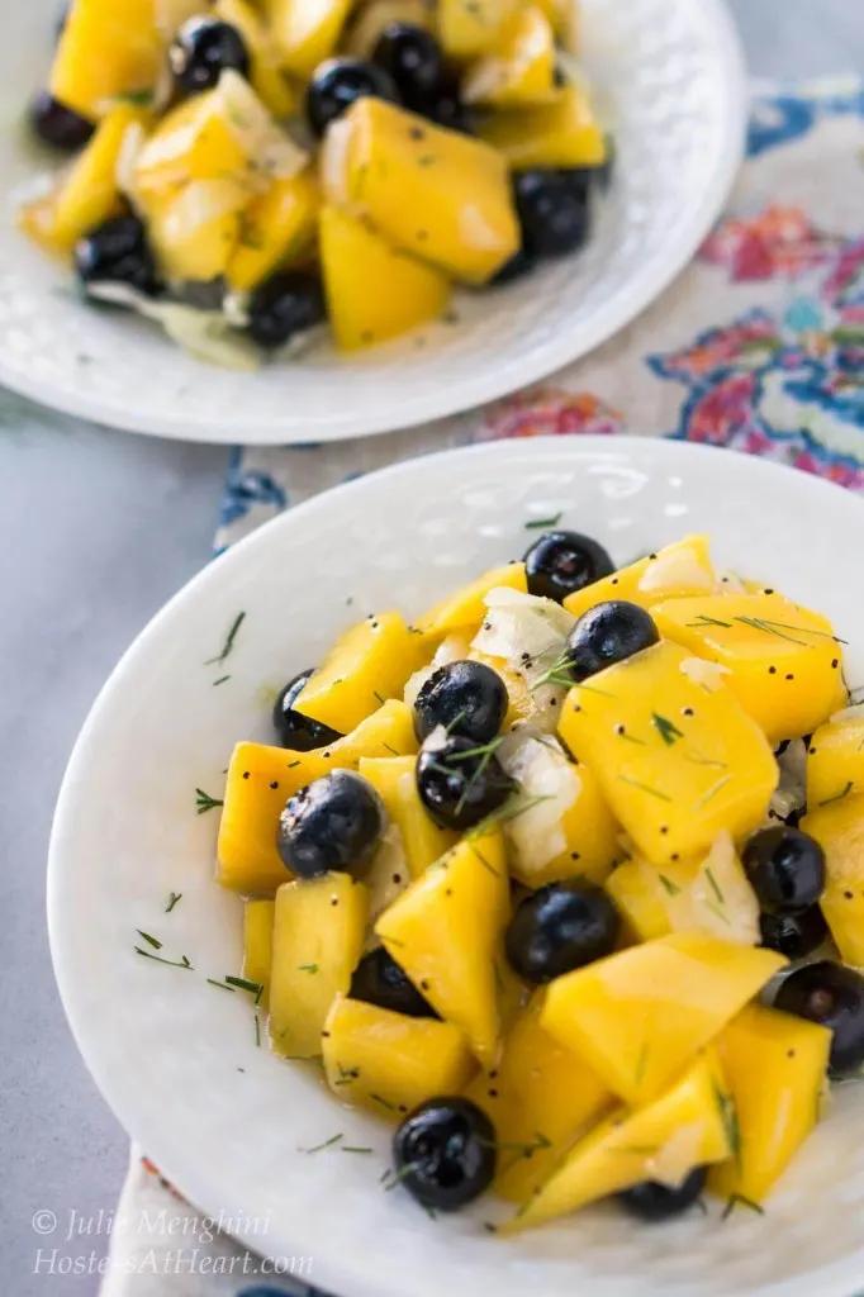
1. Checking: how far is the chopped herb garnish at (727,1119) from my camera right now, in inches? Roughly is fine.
11 in
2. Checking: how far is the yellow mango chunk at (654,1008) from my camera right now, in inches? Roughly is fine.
11 in
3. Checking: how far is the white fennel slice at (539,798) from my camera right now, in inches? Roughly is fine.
12 in
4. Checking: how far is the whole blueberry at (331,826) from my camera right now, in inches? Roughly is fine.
11 in
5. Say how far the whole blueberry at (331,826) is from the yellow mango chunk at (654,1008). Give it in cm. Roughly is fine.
5 cm
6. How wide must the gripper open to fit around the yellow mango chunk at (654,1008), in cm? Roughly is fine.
2 cm
